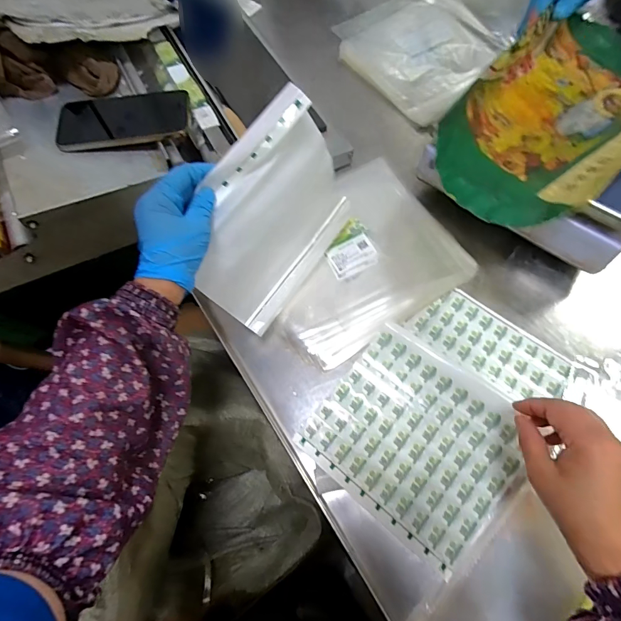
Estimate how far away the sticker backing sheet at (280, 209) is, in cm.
43.0
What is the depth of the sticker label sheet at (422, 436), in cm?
42.2
